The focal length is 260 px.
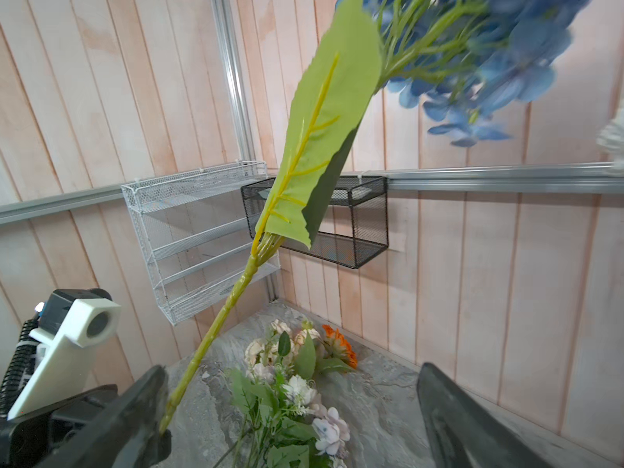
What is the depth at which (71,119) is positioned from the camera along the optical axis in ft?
1.636

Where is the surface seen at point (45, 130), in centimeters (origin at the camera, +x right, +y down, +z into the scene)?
(-53.1, -19.4, 47.3)

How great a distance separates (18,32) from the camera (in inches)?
17.00

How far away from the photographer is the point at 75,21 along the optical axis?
1.591ft

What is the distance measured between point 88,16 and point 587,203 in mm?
913

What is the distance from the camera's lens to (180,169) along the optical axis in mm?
662

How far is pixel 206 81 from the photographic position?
683mm

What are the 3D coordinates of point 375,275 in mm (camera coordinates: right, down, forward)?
(143, 89, 621)

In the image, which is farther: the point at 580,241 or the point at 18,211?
the point at 18,211

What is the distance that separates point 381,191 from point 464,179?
4.96 inches

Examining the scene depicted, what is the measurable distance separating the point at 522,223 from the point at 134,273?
78.5cm

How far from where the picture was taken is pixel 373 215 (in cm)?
58.1

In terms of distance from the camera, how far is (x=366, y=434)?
45.9cm

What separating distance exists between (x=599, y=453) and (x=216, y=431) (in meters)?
0.603

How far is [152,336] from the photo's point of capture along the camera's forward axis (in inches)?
26.27

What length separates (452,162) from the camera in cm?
45.1

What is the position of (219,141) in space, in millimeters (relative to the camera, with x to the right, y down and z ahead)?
(-269, -250, 727)

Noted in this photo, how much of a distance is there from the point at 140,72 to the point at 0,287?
50.8cm

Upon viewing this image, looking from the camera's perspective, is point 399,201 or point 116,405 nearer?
point 116,405

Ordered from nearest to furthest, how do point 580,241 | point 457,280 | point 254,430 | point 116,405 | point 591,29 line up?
point 116,405 < point 591,29 < point 580,241 < point 254,430 < point 457,280

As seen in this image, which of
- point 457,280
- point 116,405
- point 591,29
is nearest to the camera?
point 116,405

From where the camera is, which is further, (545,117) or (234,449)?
(234,449)

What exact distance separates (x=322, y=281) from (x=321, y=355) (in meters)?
0.216
